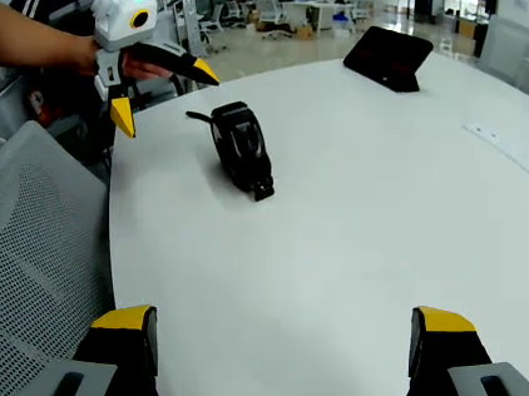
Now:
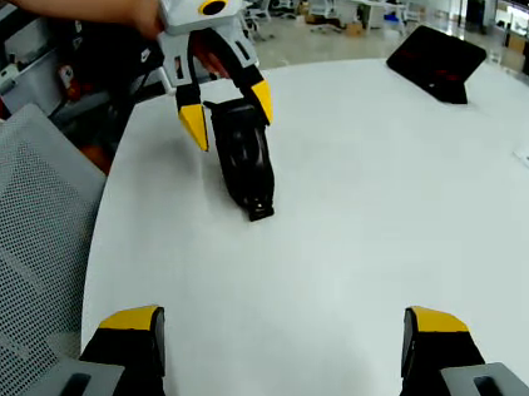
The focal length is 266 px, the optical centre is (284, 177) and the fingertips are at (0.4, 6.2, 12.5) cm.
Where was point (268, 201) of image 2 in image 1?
[269, 183]
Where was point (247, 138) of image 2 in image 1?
[250, 132]
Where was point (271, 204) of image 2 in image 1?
[272, 185]
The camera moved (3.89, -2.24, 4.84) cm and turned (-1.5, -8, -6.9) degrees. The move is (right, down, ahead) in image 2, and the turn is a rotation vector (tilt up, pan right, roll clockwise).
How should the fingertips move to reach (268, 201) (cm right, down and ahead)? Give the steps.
In image 1: (269, 183)
Lens distortion: small
Without the rotation = (269, 183) rotated by (1.5, 8, 6.9) degrees = (306, 176)
Parallax in x = 306 − 268 = 38 px
Pixels from centre = 306 − 284 = 22 px
Depth = (focal length × move right − pixels from centre × move ahead) ÷ parallax = (266 × 3.89 − 22 × 4.84) ÷ 38 = (1034.74 − 106.48) ÷ 38 = 928.26 ÷ 38 = 24.4 cm
Right of the camera = (x − centre x) × depth ÷ focal length = (268 − 284) × 24.4 ÷ 266 = -1.5 cm
Down from the camera = (y − centre y) × depth ÷ focal length = (201 − 177) × 24.4 ÷ 266 = 2.2 cm
From the fingertips = (right, down, depth) − fingertips = (-1.5, 2.2, 24.4) − (0.4, 6.2, 12.5) = (-1.9, -4.0, 11.9) cm
If I closed now, would that point be between the fingertips? no
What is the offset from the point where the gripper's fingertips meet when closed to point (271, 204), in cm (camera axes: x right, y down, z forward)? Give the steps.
In image 1: (272, 185)
Lens distortion: small
Without the rotation = (272, 185) rotated by (1.5, 8, 6.9) degrees = (309, 179)
Parallax in x = 309 − 271 = 38 px
Pixels from centre = 309 − 284 = 25 px
Depth = (focal length × move right − pixels from centre × move ahead) ÷ parallax = (266 × 3.89 − 25 × 4.84) ÷ 38 = (1034.74 − 121) ÷ 38 = 913.74 ÷ 38 = 24.0 cm
Right of the camera = (x − centre x) × depth ÷ focal length = (271 − 284) × 24.0 ÷ 266 = -1.2 cm
Down from the camera = (y − centre y) × depth ÷ focal length = (204 − 177) × 24.0 ÷ 266 = 2.4 cm
From the fingertips = (right, down, depth) − fingertips = (-1.2, 2.4, 24.0) − (0.4, 6.2, 12.5) = (-1.6, -3.8, 11.5) cm
If I closed now, would that point be between the fingertips? no
